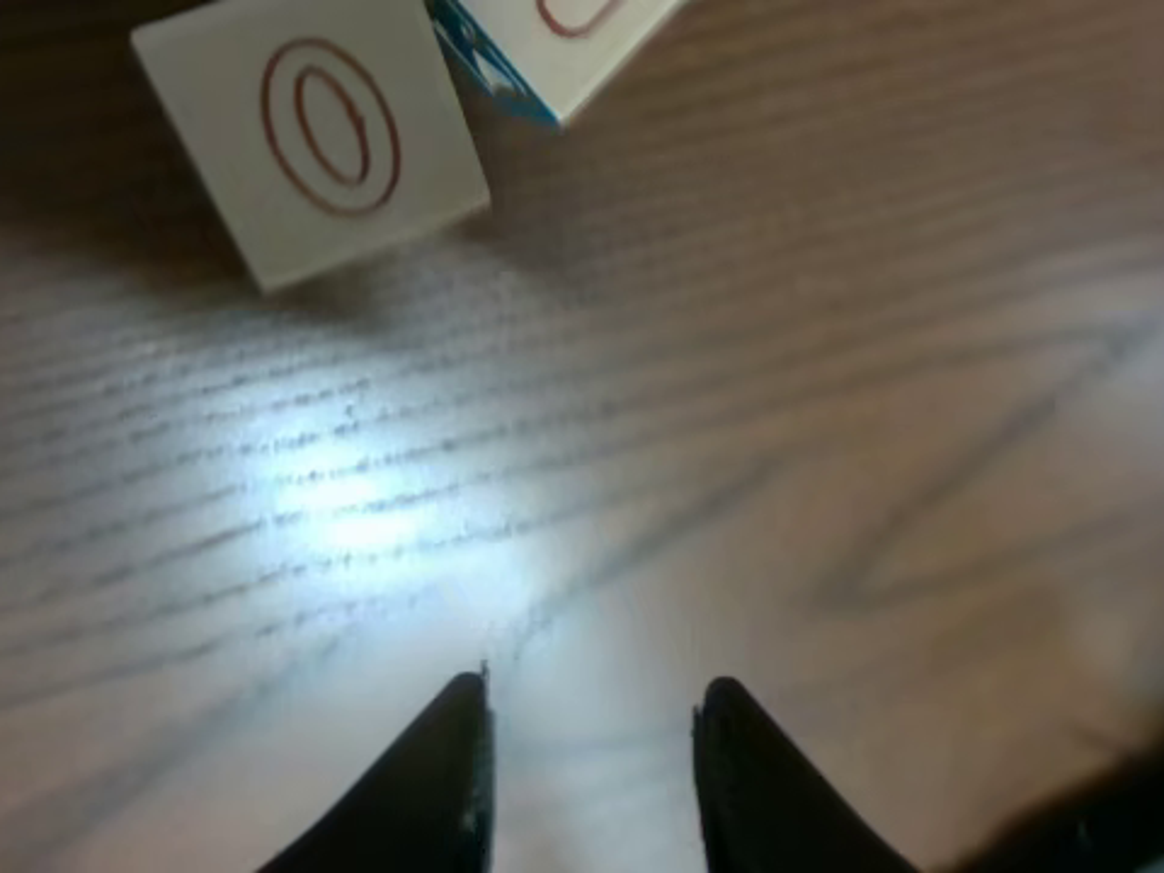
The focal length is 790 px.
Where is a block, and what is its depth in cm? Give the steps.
Location: (301, 83)
Edge pixels: (194, 164), (446, 70)
Span in pixels = sqrt((446 - 194)**2 + (164 - 70)**2) = 269 px
True span ~ 3.0 cm
Distance = focal length * true span / span in pixels = 790 * 3.0 / 269 = 8.8 cm
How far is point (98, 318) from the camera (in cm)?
11.6
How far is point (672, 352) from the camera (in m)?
0.153
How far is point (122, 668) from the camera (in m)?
0.140
